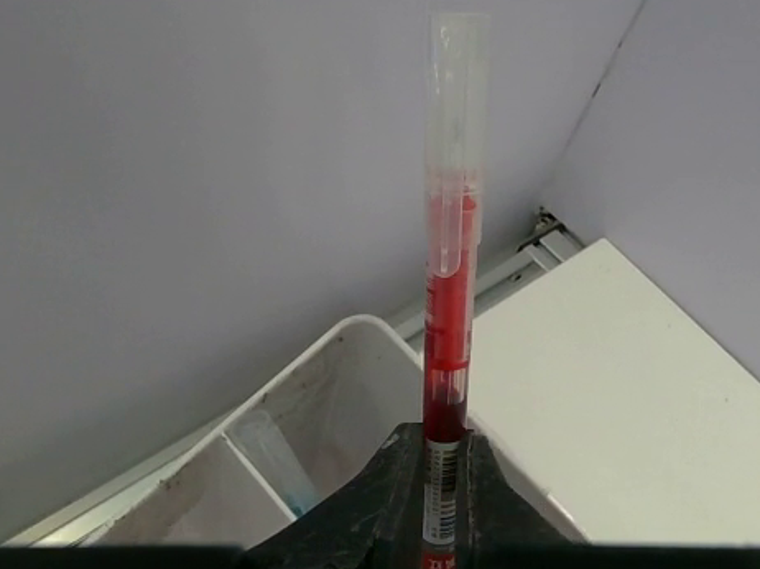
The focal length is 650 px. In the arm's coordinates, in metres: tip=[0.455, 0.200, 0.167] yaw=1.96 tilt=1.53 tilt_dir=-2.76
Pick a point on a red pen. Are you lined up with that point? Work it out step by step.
Red pen: at (443, 403)
Spot straight below the gripper: (440, 448)
Gap right in the image ≈ -0.004 m
Gap up in the image ≈ 0.000 m
Image right, in the arm's axes = (cos(yaw), sin(yaw)) = (cos(1.96), sin(1.96)) = (-0.379, 0.925)
Image up, in the arm's axes = (-sin(yaw), cos(yaw)) = (-0.925, -0.379)
Move = gap right · image right + gap up · image up = -0.004 · (-0.379, 0.925) + 0.000 · (-0.925, -0.379) = (0.002, -0.004) m
New position = tip + move = (0.455, 0.200) + (0.002, -0.004) = (0.457, 0.196) m
Distance to move = √(0.002² + (-0.004)²) = 0.004 m
Lined up (within 0.02 m)? 0.004 < 0.02, so yes
